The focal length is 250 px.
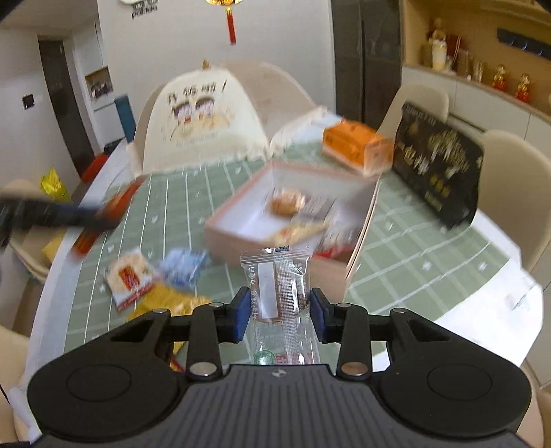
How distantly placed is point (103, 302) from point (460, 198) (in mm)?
580

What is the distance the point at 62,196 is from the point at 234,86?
7.724 ft

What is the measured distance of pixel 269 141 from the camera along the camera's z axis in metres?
0.613

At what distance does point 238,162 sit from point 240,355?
459 millimetres

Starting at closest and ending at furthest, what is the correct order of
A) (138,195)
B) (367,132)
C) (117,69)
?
(367,132) < (138,195) < (117,69)

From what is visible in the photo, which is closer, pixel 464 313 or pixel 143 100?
pixel 464 313

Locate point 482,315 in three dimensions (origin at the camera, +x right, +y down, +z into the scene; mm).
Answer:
(261, 107, 238)

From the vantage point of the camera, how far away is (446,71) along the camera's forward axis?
0.909 metres

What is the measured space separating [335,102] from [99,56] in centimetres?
364.4

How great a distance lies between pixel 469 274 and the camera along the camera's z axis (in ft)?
0.953

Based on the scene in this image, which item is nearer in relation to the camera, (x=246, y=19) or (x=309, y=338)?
(x=309, y=338)

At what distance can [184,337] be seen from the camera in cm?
8.4

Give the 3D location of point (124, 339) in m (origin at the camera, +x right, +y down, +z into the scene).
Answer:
(-0.051, 0.035, 0.068)

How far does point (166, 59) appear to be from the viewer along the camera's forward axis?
1.467m

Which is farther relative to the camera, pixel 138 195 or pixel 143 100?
pixel 143 100

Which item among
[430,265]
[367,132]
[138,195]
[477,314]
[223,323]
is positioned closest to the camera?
[223,323]

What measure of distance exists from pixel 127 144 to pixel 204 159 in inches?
22.62

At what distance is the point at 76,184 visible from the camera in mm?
2533

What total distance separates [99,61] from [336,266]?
450.6 cm

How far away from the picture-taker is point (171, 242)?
408mm

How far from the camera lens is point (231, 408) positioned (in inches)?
1.71

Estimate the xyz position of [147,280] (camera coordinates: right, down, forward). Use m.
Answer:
(-0.187, 0.068, 0.330)

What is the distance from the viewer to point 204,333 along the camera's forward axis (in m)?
0.073
